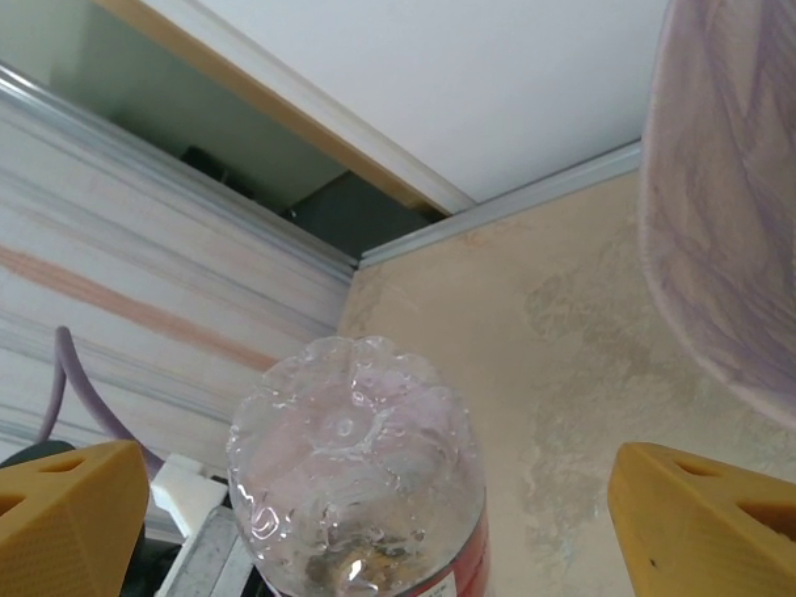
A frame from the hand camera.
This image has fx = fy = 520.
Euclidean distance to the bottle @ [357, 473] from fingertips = 9mm.
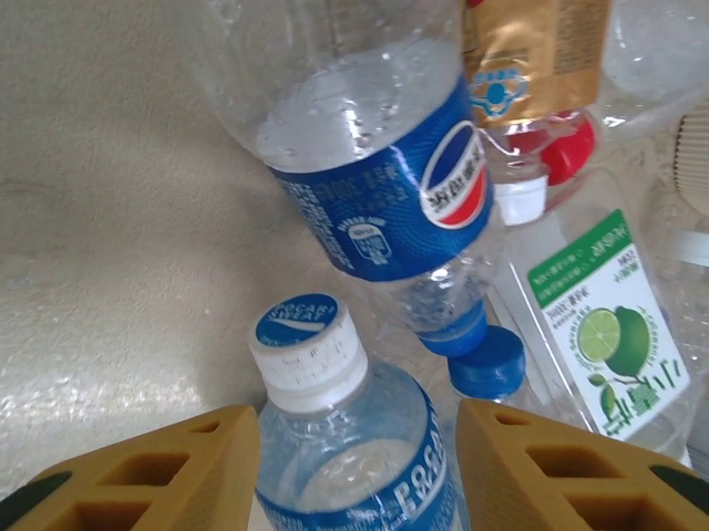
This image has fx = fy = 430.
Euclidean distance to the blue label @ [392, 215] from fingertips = 48mm.
